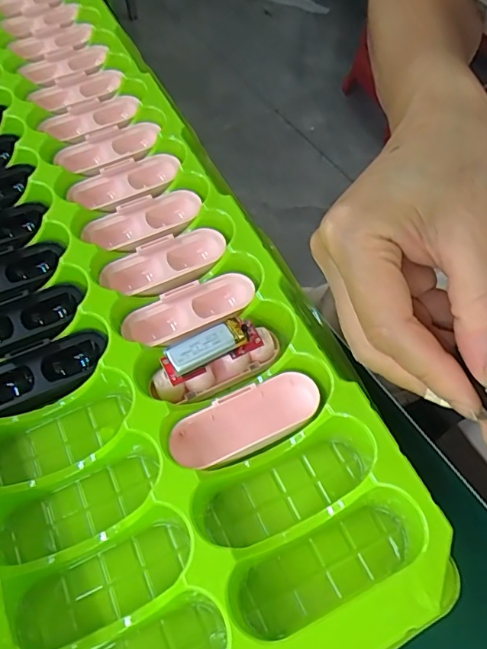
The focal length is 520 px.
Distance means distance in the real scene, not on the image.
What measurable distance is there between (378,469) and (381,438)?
12 millimetres

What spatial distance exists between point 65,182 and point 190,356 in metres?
0.138

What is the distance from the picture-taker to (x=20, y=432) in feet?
0.749

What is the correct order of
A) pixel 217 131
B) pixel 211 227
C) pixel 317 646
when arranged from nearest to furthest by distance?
pixel 317 646
pixel 211 227
pixel 217 131

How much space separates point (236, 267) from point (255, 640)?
15.6 cm

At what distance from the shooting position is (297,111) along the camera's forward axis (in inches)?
60.99

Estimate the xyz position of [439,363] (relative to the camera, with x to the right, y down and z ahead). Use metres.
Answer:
(0.067, 0.013, 0.178)

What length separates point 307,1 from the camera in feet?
5.878

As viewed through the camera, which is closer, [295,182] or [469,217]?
[469,217]

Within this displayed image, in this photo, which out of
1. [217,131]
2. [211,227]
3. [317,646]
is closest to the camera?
[317,646]

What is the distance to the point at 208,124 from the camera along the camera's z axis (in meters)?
1.439

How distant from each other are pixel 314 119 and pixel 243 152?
0.270 m

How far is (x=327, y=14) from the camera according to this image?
69.15 inches

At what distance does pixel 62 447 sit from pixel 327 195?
1.249 m

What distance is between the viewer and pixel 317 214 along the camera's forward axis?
4.300ft

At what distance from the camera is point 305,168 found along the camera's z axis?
1.416 meters

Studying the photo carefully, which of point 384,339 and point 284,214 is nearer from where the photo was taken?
point 384,339

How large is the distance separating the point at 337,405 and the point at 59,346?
0.421ft

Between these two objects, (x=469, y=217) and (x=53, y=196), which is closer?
(x=469, y=217)

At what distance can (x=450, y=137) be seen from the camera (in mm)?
184

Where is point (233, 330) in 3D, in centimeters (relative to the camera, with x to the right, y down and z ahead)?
(-0.4, 0.3, 22.5)

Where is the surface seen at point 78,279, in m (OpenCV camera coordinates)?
(-0.081, -0.022, 0.253)

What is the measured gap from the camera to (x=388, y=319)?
17.7 cm
